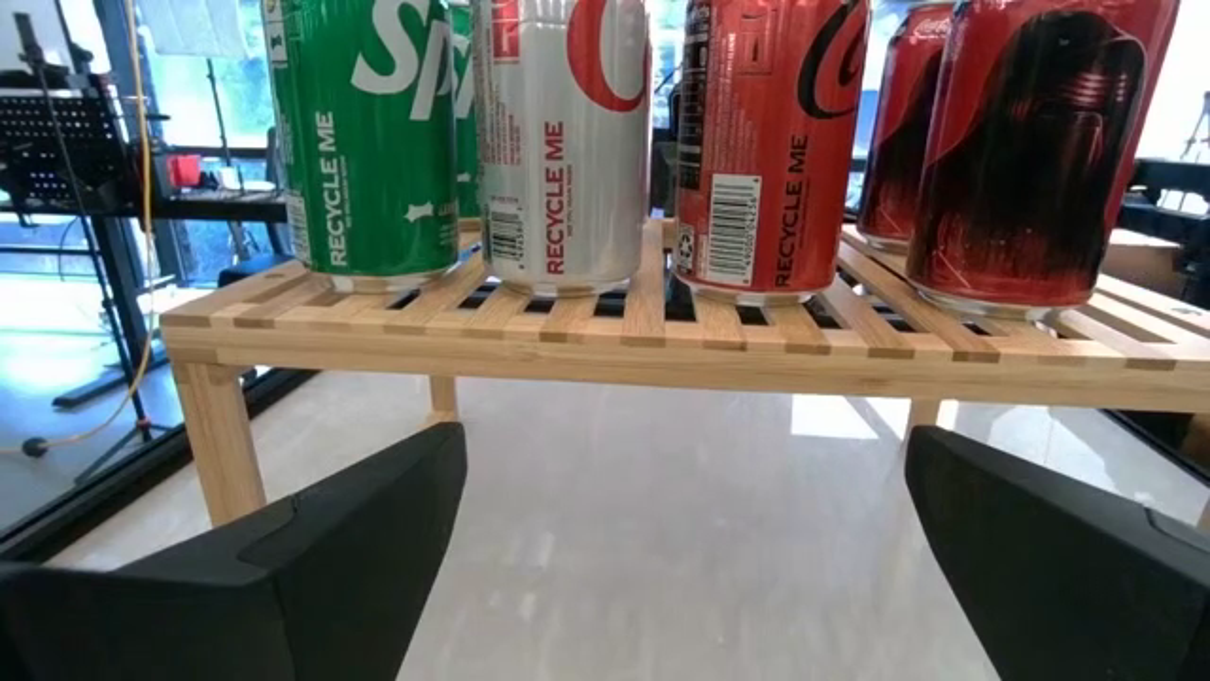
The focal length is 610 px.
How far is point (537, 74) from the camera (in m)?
0.21
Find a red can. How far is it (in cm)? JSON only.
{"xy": [917, 40], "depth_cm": 31.7}
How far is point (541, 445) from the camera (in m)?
0.49
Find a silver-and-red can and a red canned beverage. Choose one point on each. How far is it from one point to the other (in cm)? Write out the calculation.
Silver-and-red can: pixel (564, 48), depth ≈ 20.4 cm
Red canned beverage: pixel (776, 50), depth ≈ 20.1 cm
Gap across the image ≈ 7.0 cm
Depth gap = 20.4 - 20.1 = 0.3 cm
Distance = √(gap across the image² + depth gap²) = √(7.0² + 0.3²) = 7.0 cm
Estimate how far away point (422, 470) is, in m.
0.09
